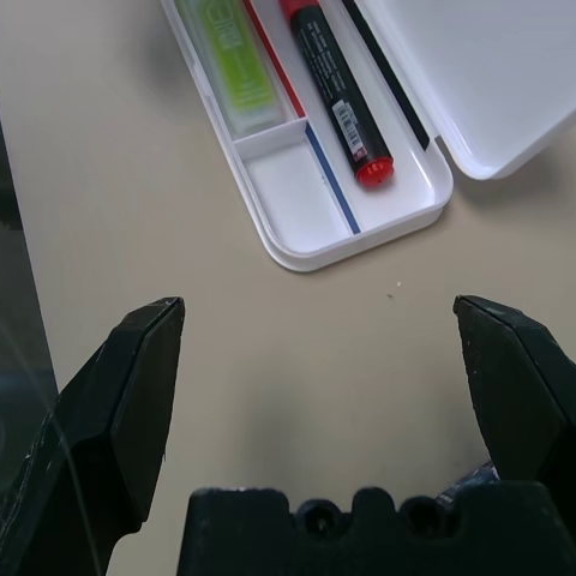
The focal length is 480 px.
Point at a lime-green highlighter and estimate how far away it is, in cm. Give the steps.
Pixel: (216, 23)
Endpoints: (205, 71), (257, 50)
Apparent size = sqrt((257 - 205)^2 + (71 - 50)^2) = 56 px
True size: about 2.7 cm
Distance = focal length * true size / apparent size = 480 * 2.7 / 56 = 23.1 cm
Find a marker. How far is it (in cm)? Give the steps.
Pixel: (369, 156)
Endpoints: (322, 96), (354, 81)
Apparent size = sqrt((354 - 322)^2 + (96 - 81)^2) = 35 px
True size: about 1.6 cm
Distance = focal length * true size / apparent size = 480 * 1.6 / 35 = 21.9 cm
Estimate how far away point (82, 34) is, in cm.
23.9
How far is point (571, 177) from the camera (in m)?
0.22
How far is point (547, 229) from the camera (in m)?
0.22
